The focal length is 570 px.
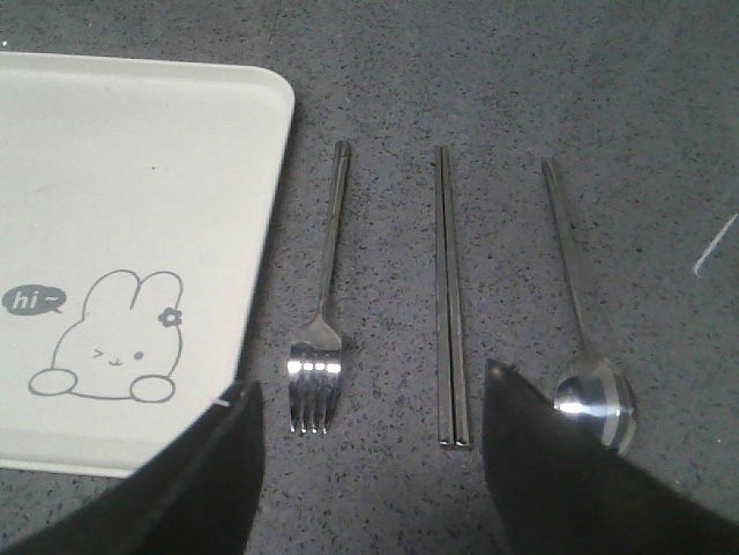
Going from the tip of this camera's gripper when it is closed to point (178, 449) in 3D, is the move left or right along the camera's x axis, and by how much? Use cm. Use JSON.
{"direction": "left", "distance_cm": 3.1}

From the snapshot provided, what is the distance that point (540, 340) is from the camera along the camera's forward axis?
284 mm

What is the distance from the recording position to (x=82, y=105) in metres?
0.377

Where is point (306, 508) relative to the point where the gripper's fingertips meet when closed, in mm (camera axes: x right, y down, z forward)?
(-28, 70, 122)

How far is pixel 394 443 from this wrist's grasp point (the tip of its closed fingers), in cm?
14.6

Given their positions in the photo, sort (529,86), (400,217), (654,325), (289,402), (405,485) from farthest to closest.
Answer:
(529,86), (400,217), (654,325), (289,402), (405,485)

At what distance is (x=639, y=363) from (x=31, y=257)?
31.7 cm

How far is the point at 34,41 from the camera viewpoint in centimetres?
42.2

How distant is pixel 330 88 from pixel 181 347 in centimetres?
20.9

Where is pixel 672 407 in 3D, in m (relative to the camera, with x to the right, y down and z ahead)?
(0.141, 0.066, 0.265)

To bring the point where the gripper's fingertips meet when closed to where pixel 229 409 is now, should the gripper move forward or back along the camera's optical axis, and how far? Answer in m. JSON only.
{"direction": "back", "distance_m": 0.019}

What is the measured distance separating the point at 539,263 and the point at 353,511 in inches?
6.32

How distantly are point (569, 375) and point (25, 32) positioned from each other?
1.459 feet

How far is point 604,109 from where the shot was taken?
382mm

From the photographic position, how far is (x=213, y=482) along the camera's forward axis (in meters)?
0.083

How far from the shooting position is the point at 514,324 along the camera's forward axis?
288 millimetres

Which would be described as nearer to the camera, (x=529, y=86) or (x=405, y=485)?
(x=405, y=485)

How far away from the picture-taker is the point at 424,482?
24.5 cm

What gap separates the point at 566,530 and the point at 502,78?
1.218 ft

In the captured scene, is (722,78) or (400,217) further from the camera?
(722,78)

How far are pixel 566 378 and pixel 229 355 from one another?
0.531ft

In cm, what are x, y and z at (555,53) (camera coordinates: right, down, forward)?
(13.8, -15.3, 41.7)

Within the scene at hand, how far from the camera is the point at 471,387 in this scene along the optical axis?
26.9cm

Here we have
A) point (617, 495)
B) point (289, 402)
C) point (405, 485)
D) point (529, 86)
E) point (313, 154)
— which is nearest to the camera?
point (617, 495)

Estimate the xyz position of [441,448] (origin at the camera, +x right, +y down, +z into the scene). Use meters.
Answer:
(0.034, 0.081, 0.253)

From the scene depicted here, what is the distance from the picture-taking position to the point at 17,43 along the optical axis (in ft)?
1.380

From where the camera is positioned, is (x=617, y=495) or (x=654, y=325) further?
(x=654, y=325)
